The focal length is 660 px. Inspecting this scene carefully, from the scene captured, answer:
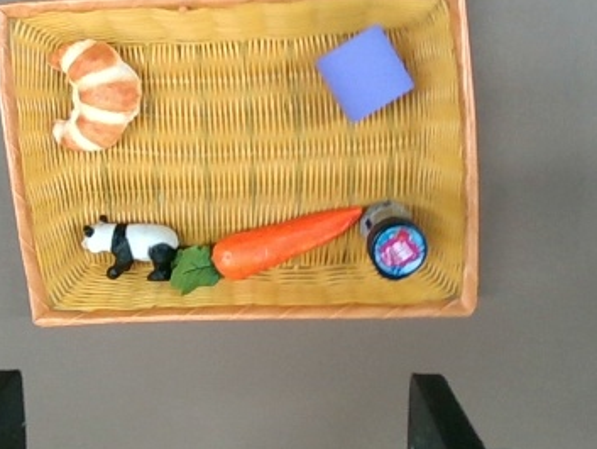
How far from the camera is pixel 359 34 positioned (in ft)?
1.917

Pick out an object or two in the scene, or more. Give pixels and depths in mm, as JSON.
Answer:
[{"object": "light orange woven tray", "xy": [235, 4], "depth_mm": 531}, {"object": "light orange-yellow woven tray", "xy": [235, 304], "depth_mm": 600}, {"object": "croissant", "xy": [98, 95], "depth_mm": 550}]

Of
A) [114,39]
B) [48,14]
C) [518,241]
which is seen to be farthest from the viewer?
[518,241]

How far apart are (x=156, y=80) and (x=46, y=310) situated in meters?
0.233

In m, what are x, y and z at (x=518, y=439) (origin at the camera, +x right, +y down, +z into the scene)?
(0.218, 0.213, 0.688)

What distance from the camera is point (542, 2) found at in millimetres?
591

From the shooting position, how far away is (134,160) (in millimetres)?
612

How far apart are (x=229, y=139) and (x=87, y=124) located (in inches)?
5.12

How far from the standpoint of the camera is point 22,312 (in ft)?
2.127

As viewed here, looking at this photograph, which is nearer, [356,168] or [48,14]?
[48,14]

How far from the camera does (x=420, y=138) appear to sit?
60.1 centimetres

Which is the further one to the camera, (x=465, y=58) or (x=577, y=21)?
(x=577, y=21)

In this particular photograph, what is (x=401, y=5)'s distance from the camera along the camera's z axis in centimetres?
54.5

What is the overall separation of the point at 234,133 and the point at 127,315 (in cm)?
19.2

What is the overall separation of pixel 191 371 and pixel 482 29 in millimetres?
431

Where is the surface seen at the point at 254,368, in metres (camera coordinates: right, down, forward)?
(-0.045, 0.142, 0.666)

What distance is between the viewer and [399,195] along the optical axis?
621 millimetres

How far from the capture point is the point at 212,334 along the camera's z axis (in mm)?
657
